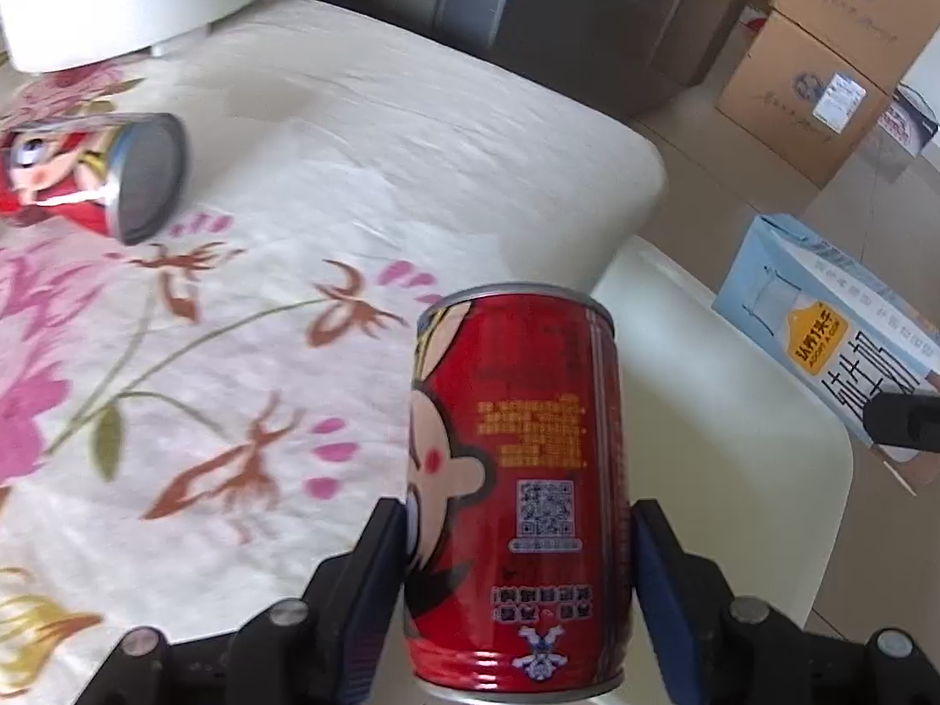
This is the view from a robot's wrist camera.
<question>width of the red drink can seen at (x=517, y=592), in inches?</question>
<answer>Something like 1.8 in.</answer>
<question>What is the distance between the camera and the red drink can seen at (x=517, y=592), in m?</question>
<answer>I'd estimate 0.088 m.</answer>
